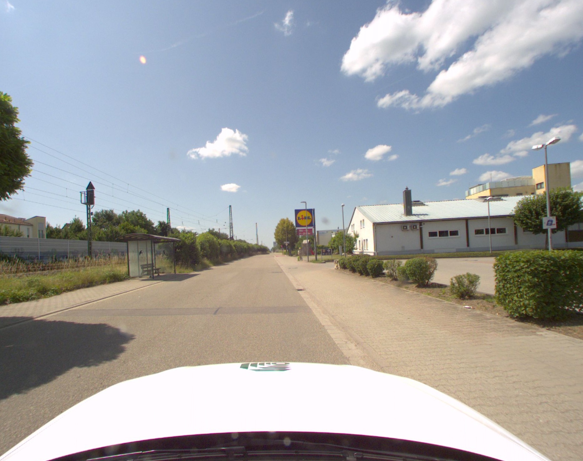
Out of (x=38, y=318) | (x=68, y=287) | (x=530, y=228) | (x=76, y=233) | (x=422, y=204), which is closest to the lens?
(x=38, y=318)

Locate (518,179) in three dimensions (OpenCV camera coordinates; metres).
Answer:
(42.53, -9.34, 63.07)

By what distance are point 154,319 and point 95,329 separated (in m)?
1.27

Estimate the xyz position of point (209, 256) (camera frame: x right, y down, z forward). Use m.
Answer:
(-9.28, 2.85, 33.01)

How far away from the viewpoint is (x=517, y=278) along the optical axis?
571 centimetres

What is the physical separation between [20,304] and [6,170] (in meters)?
5.38

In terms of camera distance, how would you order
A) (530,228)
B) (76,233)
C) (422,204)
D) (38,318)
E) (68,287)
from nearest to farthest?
1. (38,318)
2. (68,287)
3. (530,228)
4. (422,204)
5. (76,233)

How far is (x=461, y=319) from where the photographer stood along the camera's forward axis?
6162 millimetres

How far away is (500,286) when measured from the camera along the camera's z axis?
6.00 meters

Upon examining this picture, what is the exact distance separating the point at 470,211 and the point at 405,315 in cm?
3775

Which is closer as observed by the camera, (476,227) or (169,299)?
(169,299)

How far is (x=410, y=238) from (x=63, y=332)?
3634 cm

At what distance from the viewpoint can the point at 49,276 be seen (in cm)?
1294

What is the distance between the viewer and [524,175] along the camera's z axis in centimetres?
6305

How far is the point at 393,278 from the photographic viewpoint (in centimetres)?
1138

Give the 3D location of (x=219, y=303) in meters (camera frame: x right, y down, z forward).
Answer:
(-2.24, 2.22, 8.96)

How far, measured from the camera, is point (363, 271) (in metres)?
14.5

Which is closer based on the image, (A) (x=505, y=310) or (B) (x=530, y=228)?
(A) (x=505, y=310)

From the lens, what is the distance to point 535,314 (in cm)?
541

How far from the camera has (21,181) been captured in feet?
20.6

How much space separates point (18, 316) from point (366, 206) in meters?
44.7

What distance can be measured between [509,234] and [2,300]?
143ft

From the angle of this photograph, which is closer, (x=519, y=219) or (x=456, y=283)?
(x=456, y=283)
